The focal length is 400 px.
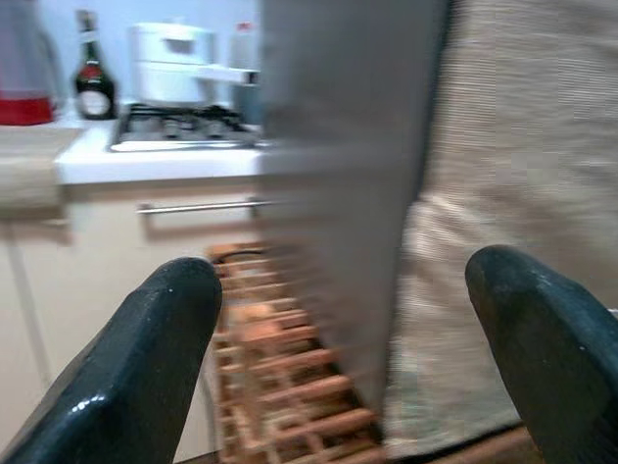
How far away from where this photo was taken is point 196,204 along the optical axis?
682 millimetres

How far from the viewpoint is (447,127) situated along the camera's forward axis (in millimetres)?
237

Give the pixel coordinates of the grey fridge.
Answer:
(347, 142)

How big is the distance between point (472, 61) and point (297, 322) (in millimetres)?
391

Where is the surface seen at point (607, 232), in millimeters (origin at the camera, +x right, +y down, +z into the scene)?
(224, 1, 293)

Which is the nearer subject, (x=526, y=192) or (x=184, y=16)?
(x=526, y=192)

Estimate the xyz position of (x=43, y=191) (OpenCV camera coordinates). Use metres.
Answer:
(-0.376, -0.057, 0.559)

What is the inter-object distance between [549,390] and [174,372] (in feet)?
0.224

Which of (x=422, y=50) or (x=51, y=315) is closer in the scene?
(x=422, y=50)

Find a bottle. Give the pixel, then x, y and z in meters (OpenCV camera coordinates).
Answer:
(94,80), at (-0.493, -0.346, 0.906)

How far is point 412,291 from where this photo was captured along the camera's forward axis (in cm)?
27.4

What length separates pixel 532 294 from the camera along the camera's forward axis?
0.075m

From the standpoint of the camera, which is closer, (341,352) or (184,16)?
(341,352)

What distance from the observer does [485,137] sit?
23.5cm

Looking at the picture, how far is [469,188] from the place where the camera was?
0.807 feet

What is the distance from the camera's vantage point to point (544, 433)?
0.073 m

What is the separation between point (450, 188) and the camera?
9.77 inches

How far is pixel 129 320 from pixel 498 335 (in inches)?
2.99

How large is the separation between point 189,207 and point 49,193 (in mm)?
200
